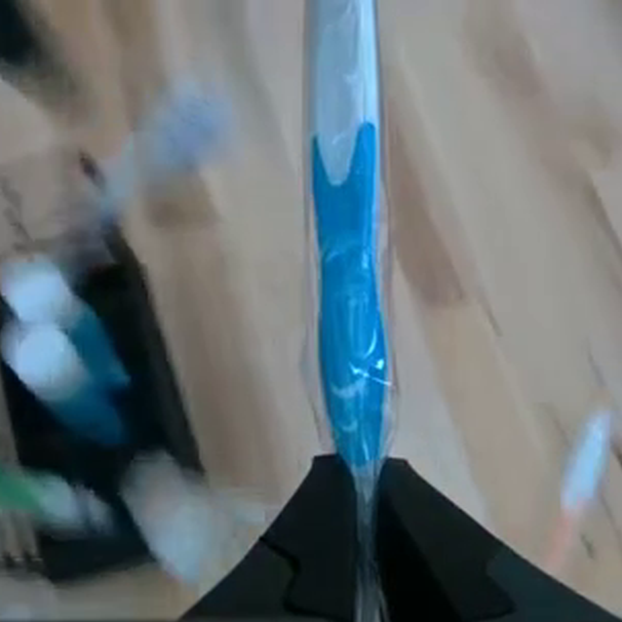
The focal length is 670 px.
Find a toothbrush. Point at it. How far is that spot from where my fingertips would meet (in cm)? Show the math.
Where the fingertips would meet: pixel (361, 485), depth ≈ 10.9 cm
Toothbrush: pixel (341, 42), depth ≈ 12.7 cm
Ahead = object depth − fingertip depth = 12.7 − 10.9 = 1.8 cm
Right of the fingertips ≈ -0.2 cm
Down from the fingertips ≈ -8.1 cm
Distance = √(ahead² + right² + down²) = √(1.8² + (-0.2)² + (-8.1)²) = 8.3 cm
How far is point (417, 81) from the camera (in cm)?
41.9
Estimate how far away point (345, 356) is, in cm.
11.0
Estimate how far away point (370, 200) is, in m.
0.12
